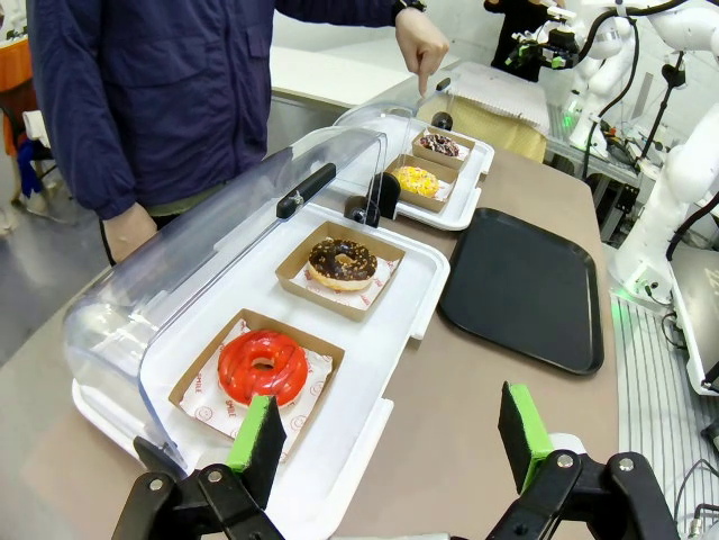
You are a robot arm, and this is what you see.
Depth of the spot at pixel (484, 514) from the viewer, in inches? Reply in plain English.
The camera is separated from the spot at pixel (484, 514) by 13.7 in.

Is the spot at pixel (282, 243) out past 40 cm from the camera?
yes

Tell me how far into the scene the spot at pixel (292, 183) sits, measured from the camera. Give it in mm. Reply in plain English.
The depth of the spot at pixel (292, 183) is 369 mm.

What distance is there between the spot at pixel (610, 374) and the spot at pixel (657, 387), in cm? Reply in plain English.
The spot at pixel (610, 374) and the spot at pixel (657, 387) are 33.0 cm apart.

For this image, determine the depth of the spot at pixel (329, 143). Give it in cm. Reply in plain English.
The spot at pixel (329, 143) lies at roughly 45.5 cm from the camera.

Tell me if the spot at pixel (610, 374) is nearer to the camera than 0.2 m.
no

